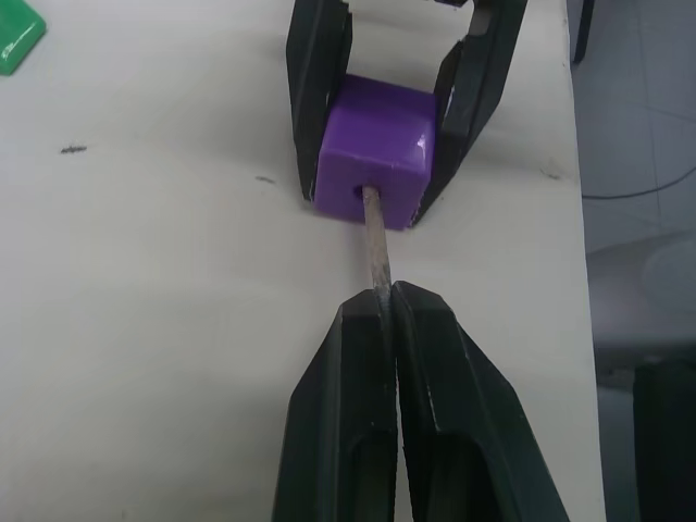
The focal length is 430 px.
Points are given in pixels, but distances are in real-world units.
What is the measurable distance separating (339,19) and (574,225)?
0.098 m

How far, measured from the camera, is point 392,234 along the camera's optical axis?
0.429ft

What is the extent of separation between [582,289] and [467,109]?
2.54 inches

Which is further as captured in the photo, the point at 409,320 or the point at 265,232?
the point at 265,232

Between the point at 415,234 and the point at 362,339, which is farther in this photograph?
the point at 415,234

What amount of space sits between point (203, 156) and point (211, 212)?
2.3 cm

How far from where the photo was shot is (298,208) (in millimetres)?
132

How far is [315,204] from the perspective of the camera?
0.131 metres

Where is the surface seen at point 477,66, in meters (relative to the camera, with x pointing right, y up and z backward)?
(0.036, 0.052, -0.116)

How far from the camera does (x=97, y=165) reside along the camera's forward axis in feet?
0.444

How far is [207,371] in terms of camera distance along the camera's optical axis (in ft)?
0.347

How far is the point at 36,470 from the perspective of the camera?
9.4 cm

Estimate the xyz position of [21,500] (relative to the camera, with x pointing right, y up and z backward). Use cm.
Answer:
(-7.1, -5.2, -9.1)

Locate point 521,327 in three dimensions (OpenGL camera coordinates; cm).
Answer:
(4.9, -2.0, -12.0)

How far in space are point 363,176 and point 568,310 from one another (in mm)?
72

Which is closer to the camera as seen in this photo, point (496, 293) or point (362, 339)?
point (362, 339)

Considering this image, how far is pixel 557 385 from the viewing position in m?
0.113

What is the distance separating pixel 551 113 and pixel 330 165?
0.341ft

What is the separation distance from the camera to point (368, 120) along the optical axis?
0.389 ft

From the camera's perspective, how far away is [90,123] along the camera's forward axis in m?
0.144
